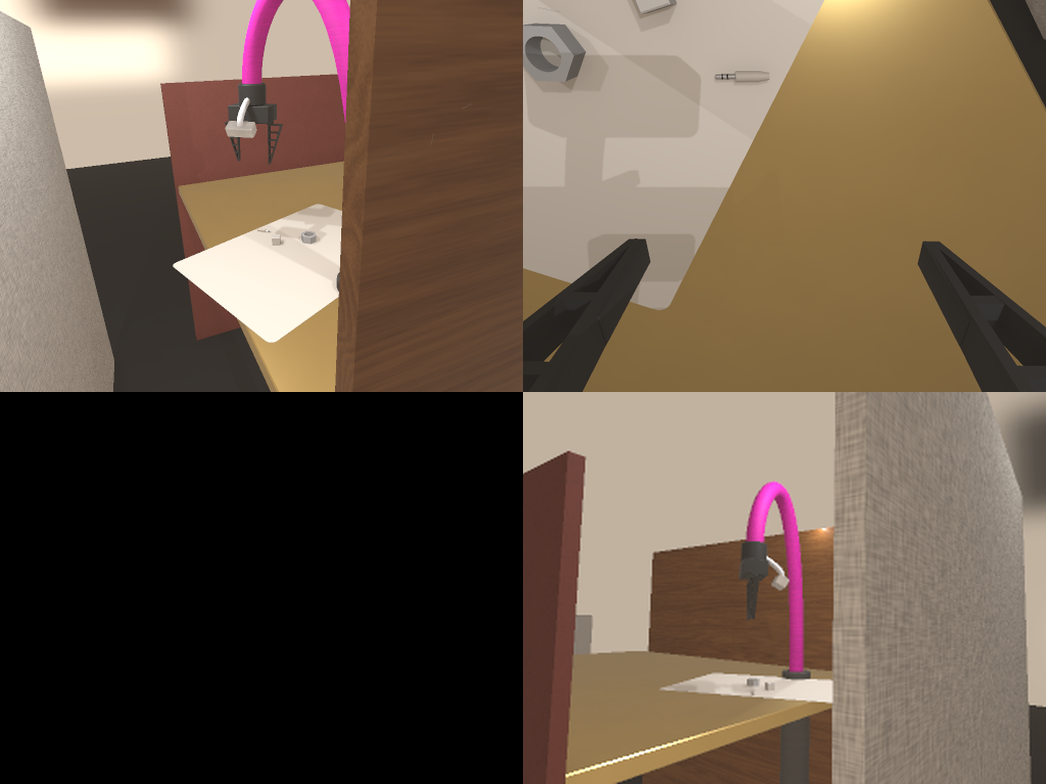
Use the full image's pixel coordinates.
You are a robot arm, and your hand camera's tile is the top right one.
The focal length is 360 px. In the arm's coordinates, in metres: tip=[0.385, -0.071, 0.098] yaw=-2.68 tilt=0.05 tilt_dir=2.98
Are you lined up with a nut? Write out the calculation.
Nut: at (565, 45)
Spot straight below the gripper: (775, 93)
Error right in the image ≈ -0.128 m
Error up in the image ≈ 0.034 m
Image right, in the arm's axes = (cos(yaw), sin(yaw)) = (cos(-2.68), sin(-2.68)) = (-0.895, -0.445)
Image up, in the arm's axes = (-sin(yaw), cos(yaw)) = (0.445, -0.895)
Move = error right × image right + error up × image up = -0.128 × (-0.895, -0.445) + 0.034 × (0.445, -0.895) = (0.130, 0.027) m
Target = tip + move = (0.385, -0.071) + (0.130, 0.027) = (0.515, -0.044) m
Distance to move = √(0.130² + 0.027²) = 0.133 m
Lined up (within 0.02 m)? 0.133 ≥ 0.02, so no
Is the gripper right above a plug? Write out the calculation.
Plug: at (745, 76)
Spot straight below the gripper: (775, 93)
Error right in the image ≈ -0.020 m
Error up in the image ≈ 0.013 m
Image right, in the arm's axes = (cos(yaw), sin(yaw)) = (cos(-2.68), sin(-2.68)) = (-0.895, -0.445)
Image up, in the arm's axes = (-sin(yaw), cos(yaw)) = (0.445, -0.895)
Move = error right × image right + error up × image up = -0.020 × (-0.895, -0.445) + 0.013 × (0.445, -0.895) = (0.024, -0.003) m
Target = tip + move = (0.385, -0.071) + (0.024, -0.003) = (0.409, -0.074) m
Distance to move = √(0.024² + (-0.003)²) = 0.024 m
Lined up (within 0.02 m)? 0.024 ≥ 0.02, so no
